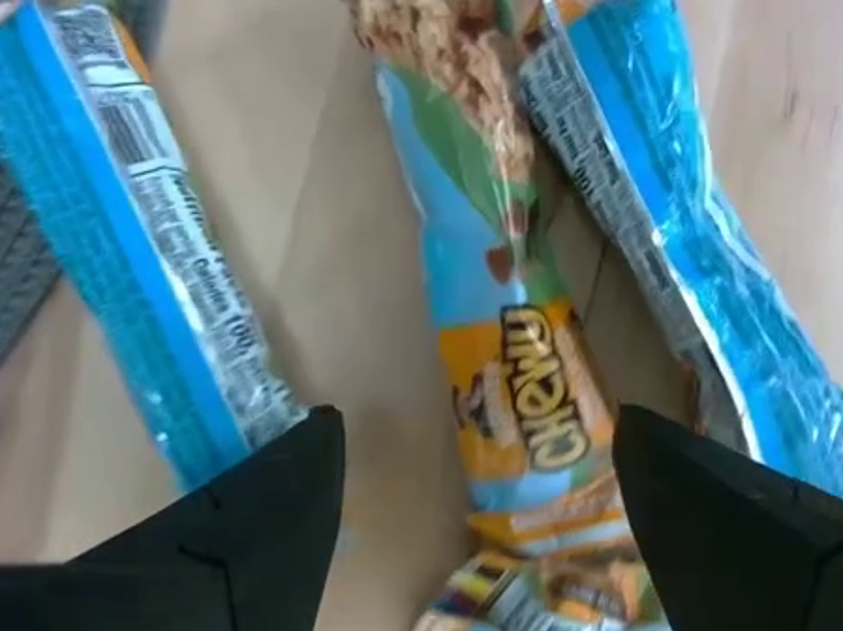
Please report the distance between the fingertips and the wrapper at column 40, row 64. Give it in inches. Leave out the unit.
4.3
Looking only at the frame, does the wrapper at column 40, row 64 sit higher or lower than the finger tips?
higher
